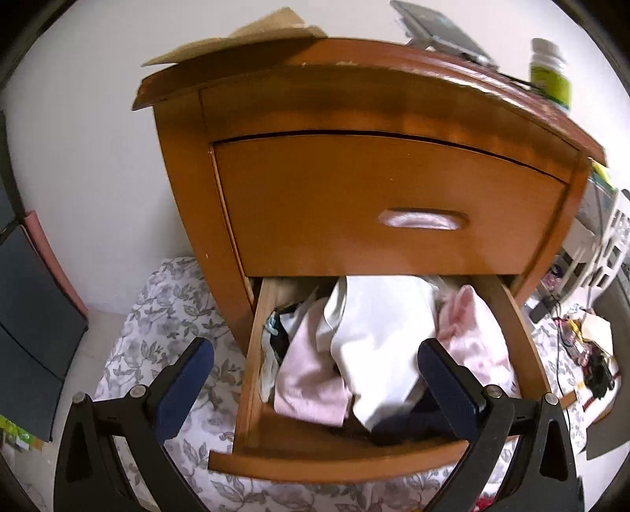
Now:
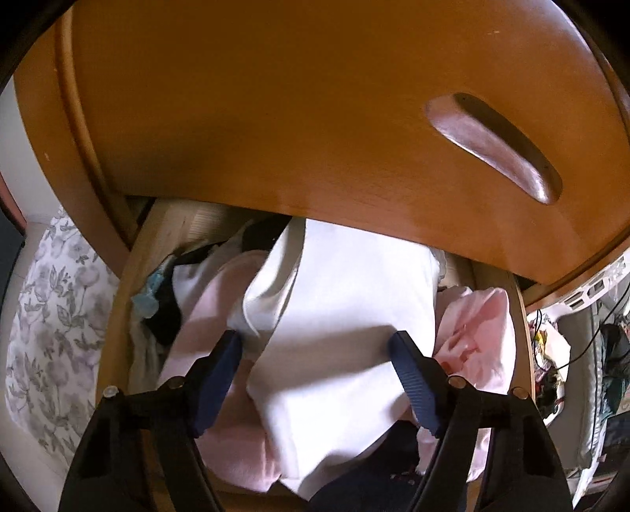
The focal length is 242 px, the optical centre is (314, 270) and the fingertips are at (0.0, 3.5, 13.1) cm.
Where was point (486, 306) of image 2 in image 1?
[462, 299]
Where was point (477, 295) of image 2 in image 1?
[455, 294]
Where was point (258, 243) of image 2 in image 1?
[324, 294]
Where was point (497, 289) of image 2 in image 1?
[465, 286]
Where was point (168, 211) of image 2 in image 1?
[270, 287]
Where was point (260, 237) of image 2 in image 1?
[325, 291]
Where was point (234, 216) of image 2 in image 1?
[303, 287]
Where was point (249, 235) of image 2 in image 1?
[318, 292]
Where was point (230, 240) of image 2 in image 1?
[308, 298]
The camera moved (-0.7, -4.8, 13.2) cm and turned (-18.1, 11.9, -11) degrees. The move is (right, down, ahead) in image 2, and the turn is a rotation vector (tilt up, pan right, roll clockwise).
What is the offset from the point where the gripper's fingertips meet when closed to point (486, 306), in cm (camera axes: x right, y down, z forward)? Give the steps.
Same point in image 1: (462, 299)
Lens distortion: noticeable, but triangulation still works here
Corrected for the turn = (462, 299) rotated by (18.1, -11.9, 11) degrees = (399, 244)
Shift in x = 399 − 486 = -87 px
Pixels from centre = 399 − 314 = 85 px
Depth = (focal length × move right − pixels from centre × move ahead) ÷ shift = (242 × (-0.7) − 85 × 13.2) ÷ (-87) = (-169.4 − 1122) ÷ (-87) = -1291.4 ÷ (-87) = 14.8 cm
Right of the camera ≈ 13.0 cm
Down from the camera ≈ 2.7 cm
From the fingertips = (right, down, depth) − fingertips = (13.0, 2.7, 14.8) − (0.0, 3.5, 13.1) = (13.0, -0.8, 1.7) cm
Between the fingers? no
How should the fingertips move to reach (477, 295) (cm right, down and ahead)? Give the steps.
Same point in image 1: (455, 294)
Lens distortion: noticeable, but triangulation still works here
Corrected for the turn = (455, 294) rotated by (18.1, -11.9, 11) degrees = (395, 238)
Shift in x = 395 − 477 = -82 px
Pixels from centre = 395 − 314 = 81 px
Depth = (focal length × move right − pixels from centre × move ahead) ÷ shift = (242 × (-0.7) − 81 × 13.2) ÷ (-82) = (-169.4 − 1069.2) ÷ (-82) = -1238.6 ÷ (-82) = 15.1 cm
Right of the camera ≈ 12.3 cm
Down from the camera ≈ 1.8 cm
From the fingertips = (right, down, depth) − fingertips = (12.3, 1.8, 15.1) − (0.0, 3.5, 13.1) = (12.3, -1.7, 2.0) cm
Between the fingers? no
